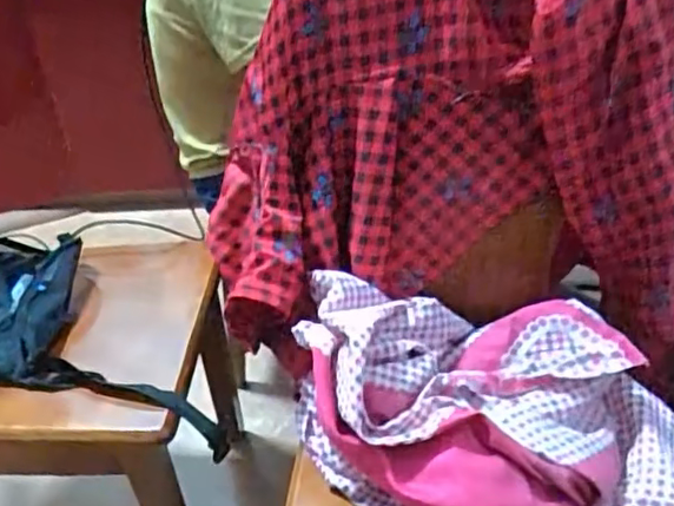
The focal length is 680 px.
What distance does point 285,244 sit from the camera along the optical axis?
2.469 ft

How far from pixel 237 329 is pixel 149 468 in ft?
0.699

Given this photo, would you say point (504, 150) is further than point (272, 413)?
No

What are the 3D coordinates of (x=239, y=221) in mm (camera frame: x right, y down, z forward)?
(-119, -39, 833)

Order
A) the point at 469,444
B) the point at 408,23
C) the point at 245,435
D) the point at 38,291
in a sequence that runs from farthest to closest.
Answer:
the point at 245,435
the point at 38,291
the point at 408,23
the point at 469,444

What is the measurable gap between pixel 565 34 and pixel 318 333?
368 mm

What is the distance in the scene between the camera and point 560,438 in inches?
26.11

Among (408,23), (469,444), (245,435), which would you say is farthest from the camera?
(245,435)

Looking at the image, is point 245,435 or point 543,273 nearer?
point 543,273

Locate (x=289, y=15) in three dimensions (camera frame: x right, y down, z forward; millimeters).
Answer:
(-50, -244, 723)

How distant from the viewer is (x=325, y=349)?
2.238 ft

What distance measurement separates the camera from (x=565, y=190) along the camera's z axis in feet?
2.406

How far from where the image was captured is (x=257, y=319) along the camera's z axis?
0.750 metres

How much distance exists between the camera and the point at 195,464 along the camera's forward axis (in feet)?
4.410

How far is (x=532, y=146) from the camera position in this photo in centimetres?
73.3

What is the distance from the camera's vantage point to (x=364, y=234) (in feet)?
2.457

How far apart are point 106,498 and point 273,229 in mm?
564

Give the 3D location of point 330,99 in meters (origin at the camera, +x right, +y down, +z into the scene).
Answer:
(-0.008, -0.166, 0.756)

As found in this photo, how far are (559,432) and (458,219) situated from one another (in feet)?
0.828

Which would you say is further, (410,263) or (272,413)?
(272,413)

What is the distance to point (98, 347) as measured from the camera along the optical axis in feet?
3.245

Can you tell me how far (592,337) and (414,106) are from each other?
1.013ft

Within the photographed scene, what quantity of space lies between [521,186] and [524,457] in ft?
0.953
